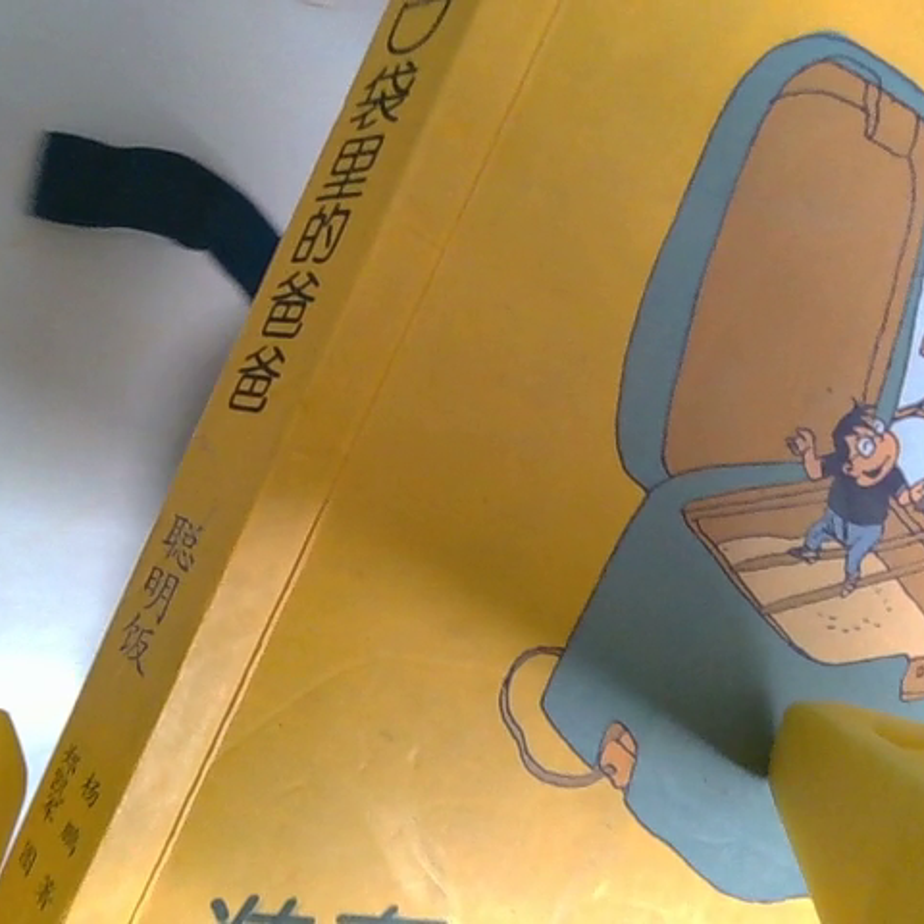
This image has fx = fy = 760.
If you faced the camera, which of your ears, left or right, would be farther from the dark strap seen at x=153, y=193?
left

In the camera view, which side of the dark strap seen at x=153, y=193, left or right, faces away from the gripper?
left

